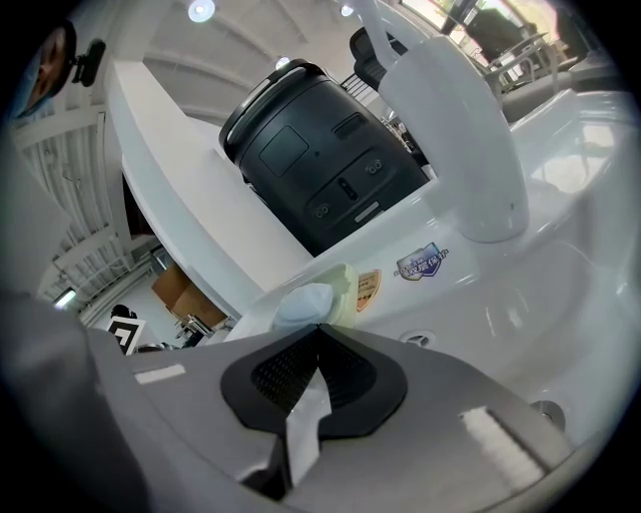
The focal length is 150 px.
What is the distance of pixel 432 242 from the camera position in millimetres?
107

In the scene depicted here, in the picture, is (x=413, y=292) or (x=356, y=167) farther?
(x=356, y=167)

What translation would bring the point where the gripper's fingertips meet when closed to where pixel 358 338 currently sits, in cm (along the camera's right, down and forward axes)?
(2.9, 0.0, -2.1)

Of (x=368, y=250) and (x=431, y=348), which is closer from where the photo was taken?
(x=431, y=348)

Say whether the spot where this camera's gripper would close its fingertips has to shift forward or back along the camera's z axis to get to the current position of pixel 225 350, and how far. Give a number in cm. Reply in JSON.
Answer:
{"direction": "back", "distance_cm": 4.4}

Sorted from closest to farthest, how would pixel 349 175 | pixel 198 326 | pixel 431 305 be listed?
1. pixel 431 305
2. pixel 349 175
3. pixel 198 326

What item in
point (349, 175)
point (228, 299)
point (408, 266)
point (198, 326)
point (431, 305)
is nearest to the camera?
point (431, 305)

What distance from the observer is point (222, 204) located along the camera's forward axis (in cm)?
35.9

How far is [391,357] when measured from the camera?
0.063 metres

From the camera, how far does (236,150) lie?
47.7 cm

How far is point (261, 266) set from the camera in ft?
1.202

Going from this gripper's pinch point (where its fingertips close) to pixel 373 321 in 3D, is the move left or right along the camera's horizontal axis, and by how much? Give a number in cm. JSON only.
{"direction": "right", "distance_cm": 4.5}

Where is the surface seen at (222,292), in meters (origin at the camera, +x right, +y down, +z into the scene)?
(-0.297, 0.119, 0.401)

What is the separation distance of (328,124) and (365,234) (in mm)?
470

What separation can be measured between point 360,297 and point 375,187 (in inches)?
17.45

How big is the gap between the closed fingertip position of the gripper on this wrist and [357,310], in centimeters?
3.9

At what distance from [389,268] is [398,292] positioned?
0.095ft

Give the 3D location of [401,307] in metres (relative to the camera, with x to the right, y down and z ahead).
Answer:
(0.054, 0.037, 0.093)

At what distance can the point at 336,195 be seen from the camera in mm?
489

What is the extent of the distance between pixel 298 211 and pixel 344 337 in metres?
0.498

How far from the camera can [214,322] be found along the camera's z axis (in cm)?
105.9

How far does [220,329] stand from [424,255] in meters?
0.618

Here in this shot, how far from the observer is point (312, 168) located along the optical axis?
467 millimetres

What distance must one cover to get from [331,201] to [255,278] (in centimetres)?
33.8

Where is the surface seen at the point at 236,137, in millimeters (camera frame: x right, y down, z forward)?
(-315, -426, 441)

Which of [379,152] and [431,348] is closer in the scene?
[431,348]

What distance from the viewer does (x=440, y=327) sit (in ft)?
0.266
